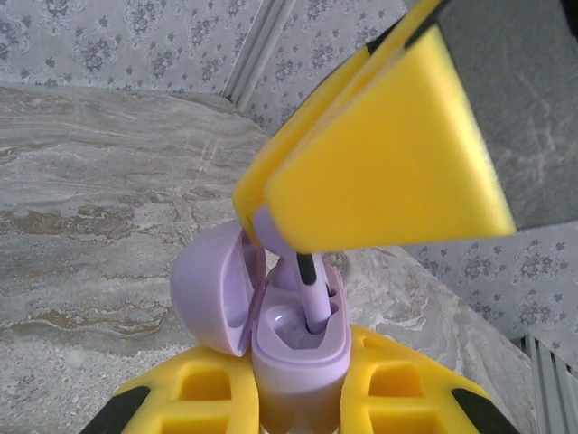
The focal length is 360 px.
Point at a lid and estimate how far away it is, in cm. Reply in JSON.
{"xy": [218, 279], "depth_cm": 6.4}
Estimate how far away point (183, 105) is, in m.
0.591
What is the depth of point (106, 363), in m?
0.238
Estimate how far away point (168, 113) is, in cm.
54.2
